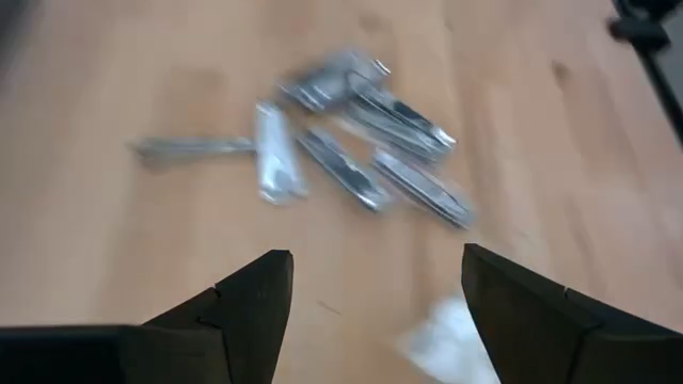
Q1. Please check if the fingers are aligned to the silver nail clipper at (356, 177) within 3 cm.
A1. Yep.

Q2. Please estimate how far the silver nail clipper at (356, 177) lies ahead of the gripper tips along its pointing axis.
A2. 12.5 cm.

